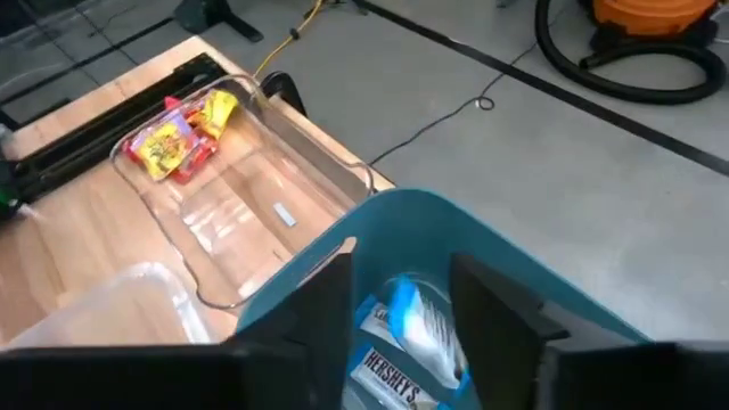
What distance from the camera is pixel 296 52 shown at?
6.811 feet

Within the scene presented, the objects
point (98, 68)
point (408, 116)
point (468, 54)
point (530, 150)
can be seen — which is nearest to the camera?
point (530, 150)

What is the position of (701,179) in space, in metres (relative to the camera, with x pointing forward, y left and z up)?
(1.349, -1.215, 0.093)

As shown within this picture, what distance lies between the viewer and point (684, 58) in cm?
170.8

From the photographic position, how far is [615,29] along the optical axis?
174.6cm

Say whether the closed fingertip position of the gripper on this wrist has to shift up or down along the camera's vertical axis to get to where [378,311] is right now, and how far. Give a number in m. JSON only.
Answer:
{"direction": "down", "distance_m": 0.082}

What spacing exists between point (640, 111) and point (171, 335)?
6.163ft

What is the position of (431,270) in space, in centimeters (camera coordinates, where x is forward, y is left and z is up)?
(34.3, -5.5, -6.1)

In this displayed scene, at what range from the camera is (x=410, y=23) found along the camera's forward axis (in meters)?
2.119

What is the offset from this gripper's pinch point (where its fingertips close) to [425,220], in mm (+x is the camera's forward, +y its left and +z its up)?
(191, -33, 6)

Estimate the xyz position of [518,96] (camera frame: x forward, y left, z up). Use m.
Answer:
(1.688, -0.674, 0.497)

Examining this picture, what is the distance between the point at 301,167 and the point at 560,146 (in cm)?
136.1

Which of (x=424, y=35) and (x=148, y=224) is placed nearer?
(x=148, y=224)

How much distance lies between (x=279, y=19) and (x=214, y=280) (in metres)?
2.310

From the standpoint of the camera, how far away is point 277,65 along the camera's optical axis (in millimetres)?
2035

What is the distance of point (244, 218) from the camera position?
1.436 feet

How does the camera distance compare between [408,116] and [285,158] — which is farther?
[408,116]

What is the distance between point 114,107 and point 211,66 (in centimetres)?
15.9

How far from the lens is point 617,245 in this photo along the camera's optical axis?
1.241 metres

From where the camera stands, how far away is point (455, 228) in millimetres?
286

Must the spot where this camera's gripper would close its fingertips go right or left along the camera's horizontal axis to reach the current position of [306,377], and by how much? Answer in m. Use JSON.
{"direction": "left", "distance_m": 0.020}

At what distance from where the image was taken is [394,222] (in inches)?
12.02

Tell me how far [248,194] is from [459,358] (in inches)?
12.00

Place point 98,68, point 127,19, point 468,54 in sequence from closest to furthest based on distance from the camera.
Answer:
1. point 468,54
2. point 98,68
3. point 127,19

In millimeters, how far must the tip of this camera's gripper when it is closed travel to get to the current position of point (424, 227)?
200

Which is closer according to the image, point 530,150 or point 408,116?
point 530,150
